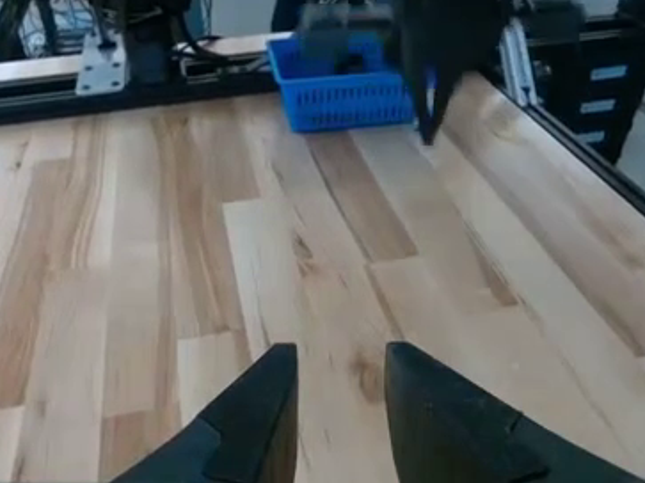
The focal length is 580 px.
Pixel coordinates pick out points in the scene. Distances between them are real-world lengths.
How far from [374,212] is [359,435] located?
20.3 cm

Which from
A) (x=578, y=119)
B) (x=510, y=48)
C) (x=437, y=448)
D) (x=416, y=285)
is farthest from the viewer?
(x=578, y=119)

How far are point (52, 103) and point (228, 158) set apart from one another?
0.706 feet

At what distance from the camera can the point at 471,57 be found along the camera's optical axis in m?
0.343

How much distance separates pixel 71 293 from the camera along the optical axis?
386 millimetres

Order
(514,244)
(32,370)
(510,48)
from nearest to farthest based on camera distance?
(32,370) → (514,244) → (510,48)

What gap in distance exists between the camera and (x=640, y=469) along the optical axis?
0.284 metres

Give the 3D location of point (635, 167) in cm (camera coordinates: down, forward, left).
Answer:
(-24.8, 201.9, -106.4)

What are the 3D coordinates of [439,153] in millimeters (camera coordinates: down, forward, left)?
(-78, 529, -105)

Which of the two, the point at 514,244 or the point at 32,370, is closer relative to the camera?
the point at 32,370

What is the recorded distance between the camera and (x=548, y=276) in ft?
1.300

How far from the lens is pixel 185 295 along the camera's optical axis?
384 millimetres

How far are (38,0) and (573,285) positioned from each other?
268.4cm

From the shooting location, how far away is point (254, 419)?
7.1cm

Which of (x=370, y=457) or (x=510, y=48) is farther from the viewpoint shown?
(x=510, y=48)

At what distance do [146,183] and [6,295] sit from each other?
0.509 ft

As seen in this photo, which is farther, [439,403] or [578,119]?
[578,119]

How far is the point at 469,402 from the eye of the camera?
3.10 inches

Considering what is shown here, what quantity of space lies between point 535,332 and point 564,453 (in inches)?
12.24

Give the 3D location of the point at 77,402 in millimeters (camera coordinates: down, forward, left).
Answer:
(91, 314, 139)

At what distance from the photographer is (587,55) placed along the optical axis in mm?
688

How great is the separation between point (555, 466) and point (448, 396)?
0.021 m

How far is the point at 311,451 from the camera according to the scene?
0.955 feet
